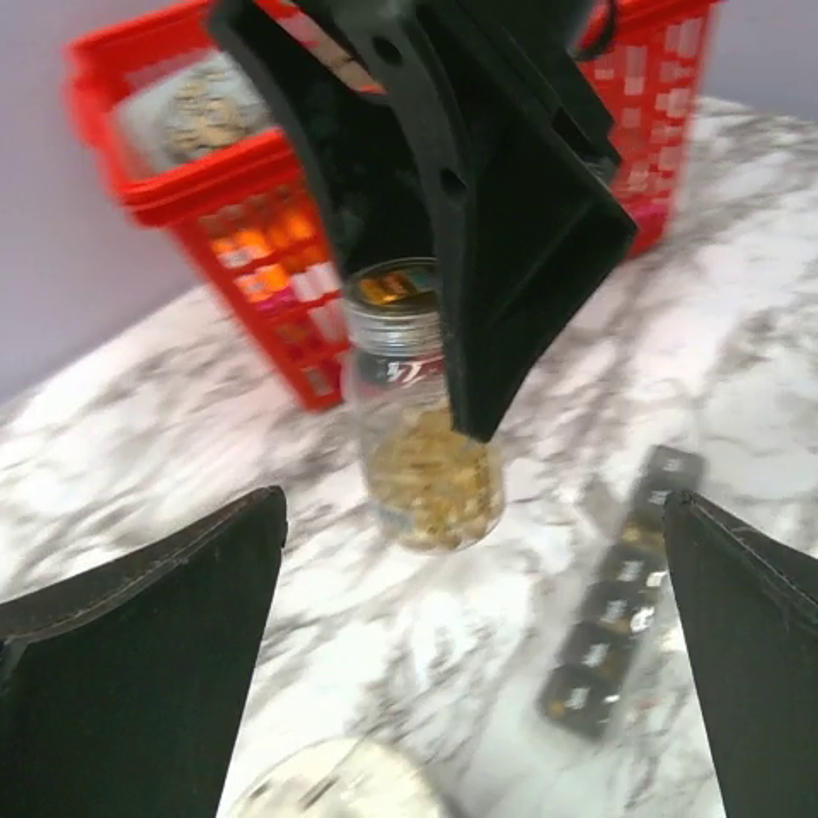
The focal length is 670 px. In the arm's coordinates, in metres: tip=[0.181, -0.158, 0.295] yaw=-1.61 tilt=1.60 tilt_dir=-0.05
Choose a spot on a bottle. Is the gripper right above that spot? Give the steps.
Bottle: at (432, 478)
Going straight down, the gripper lands at: (567, 794)
Error right in the picture ≈ -0.024 m
Error up in the picture ≈ 0.047 m
Picture right, in the arm's axes = (cos(yaw), sin(yaw)) = (cos(-1.61), sin(-1.61)) = (-0.039, -0.999)
Picture up, in the arm's axes = (-sin(yaw), cos(yaw)) = (0.999, -0.039)
Move = error right · picture right + error up · picture up = -0.024 · (-0.039, -0.999) + 0.047 · (0.999, -0.039) = (0.048, 0.022) m
Target = tip + move = (0.181, -0.158) + (0.048, 0.022) = (0.229, -0.136) m
Length of the move = √(0.048² + 0.022²) = 0.053 m
Lined up (within 0.02 m)? 0.053 ≥ 0.02, so no
